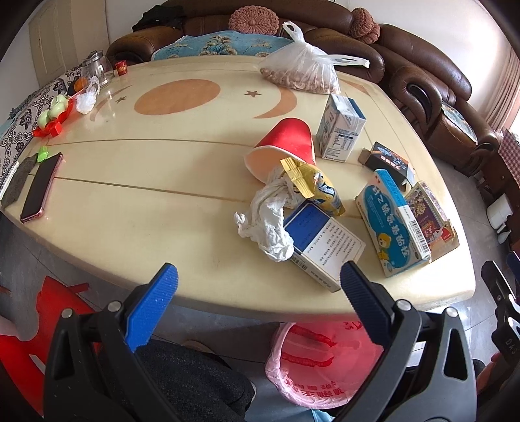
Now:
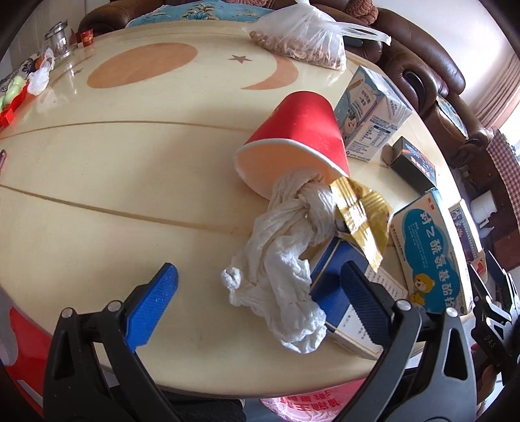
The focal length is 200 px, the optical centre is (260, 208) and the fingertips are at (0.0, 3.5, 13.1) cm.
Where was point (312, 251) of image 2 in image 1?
[290, 210]
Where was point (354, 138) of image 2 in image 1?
[327, 145]
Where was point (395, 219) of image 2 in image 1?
[359, 197]
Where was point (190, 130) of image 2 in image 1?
[217, 145]
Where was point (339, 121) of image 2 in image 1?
[320, 135]
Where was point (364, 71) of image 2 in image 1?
[332, 97]
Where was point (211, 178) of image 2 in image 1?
[232, 173]
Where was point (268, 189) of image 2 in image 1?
[265, 177]
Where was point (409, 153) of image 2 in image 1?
[379, 153]
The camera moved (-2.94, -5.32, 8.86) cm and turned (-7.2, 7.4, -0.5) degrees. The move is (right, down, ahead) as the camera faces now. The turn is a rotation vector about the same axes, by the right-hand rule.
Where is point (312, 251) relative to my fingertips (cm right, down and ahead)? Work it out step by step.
Same point in image 1: (290, 210)
Lens distortion: small
With the camera's turn undone = (290, 210) rotated by (7.2, -7.4, 0.5) degrees = (264, 185)
Disparity in y = 185 - 251 = -66 px
Pixels from centre = 185 - 208 = -23 px
Depth = (focal length * move down - pixels from centre * move ahead) / disparity = (200 * (-5.32) - (-23) * 8.86) / (-66) = (-1064 - (-203.78)) / (-66) = -860.22 / (-66) = 13.0 cm
Right of the camera ≈ 3.5 cm
Down from the camera ≈ 2.9 cm
From the fingertips = (right, down, depth) - fingertips = (3.5, 2.9, 13.0) - (0.0, 3.5, 13.1) = (3.5, -0.6, -0.1) cm
Between the fingers? maybe
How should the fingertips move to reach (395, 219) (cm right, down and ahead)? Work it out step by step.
Same point in image 1: (359, 197)
Lens distortion: too large to triangulate
Depth by eye ≈ 15.6 cm
Right of the camera ≈ 12.6 cm
Down from the camera ≈ 1.0 cm
From the fingertips = (right, down, depth) - fingertips = (12.6, 1.0, 15.6) - (0.0, 3.5, 13.1) = (12.6, -2.5, 2.5) cm
Between the fingers? no
